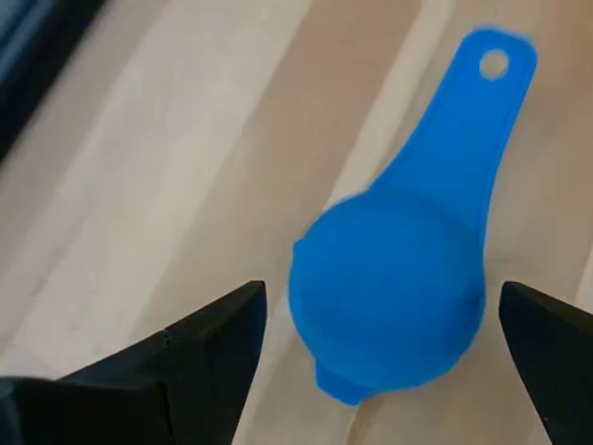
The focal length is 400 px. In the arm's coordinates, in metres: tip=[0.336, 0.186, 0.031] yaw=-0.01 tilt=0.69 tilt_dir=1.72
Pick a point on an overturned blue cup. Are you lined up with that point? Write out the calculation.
Overturned blue cup: pixel (397, 278)
Where the gripper would land if lowered straight down: (381, 296)
Error right in the picture ≈ 0.004 m
Error up in the picture ≈ 0.004 m
Picture right, in the arm's axes = (cos(yaw), sin(yaw)) = (cos(-0.01), sin(-0.01)) = (1.000, -0.010)
Picture up, in the arm's axes = (-sin(yaw), cos(yaw)) = (0.010, 1.000)
Move = error right × picture right + error up × picture up = 0.004 × (1.000, -0.010) + 0.004 × (0.010, 1.000) = (0.004, 0.004) m
Target = tip + move = (0.336, 0.186) + (0.004, 0.004) = (0.340, 0.190) m
Distance to move = √(0.004² + 0.004²) = 0.006 m
Lined up (within 0.02 m)? 0.006 < 0.02, so yes
